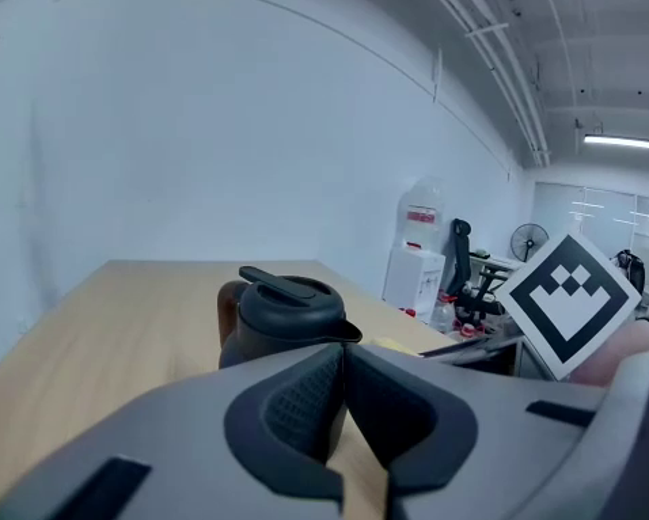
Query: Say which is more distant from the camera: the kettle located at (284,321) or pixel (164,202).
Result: Pixel (164,202).
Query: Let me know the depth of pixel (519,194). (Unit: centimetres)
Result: Maybe 325.2 centimetres.
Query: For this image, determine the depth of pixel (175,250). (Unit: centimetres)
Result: It's 89.6 centimetres away.
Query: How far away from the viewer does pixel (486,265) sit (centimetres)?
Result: Roughly 217.2 centimetres.
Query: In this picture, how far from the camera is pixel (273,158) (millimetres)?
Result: That's 1007 millimetres.
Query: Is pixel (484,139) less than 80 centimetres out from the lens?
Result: no
